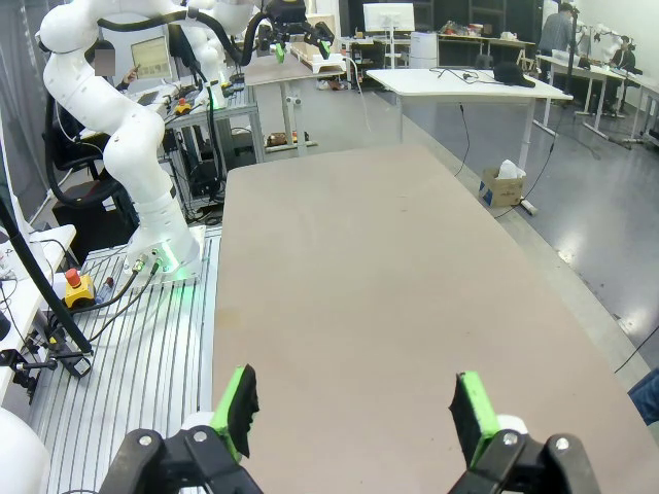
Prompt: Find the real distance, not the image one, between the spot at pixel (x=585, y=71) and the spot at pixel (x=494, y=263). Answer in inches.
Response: I get 157.5 in.

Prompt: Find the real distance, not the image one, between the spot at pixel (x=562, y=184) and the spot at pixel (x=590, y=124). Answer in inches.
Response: I get 90.4 in.

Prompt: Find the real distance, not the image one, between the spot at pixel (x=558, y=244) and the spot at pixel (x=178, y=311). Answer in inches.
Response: I get 86.1 in.

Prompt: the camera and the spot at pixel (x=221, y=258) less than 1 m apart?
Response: yes

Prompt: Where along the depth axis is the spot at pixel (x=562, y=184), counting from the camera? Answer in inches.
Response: Depth: 102.4 in.

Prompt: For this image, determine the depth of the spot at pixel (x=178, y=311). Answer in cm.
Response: It's about 81.6 cm away.

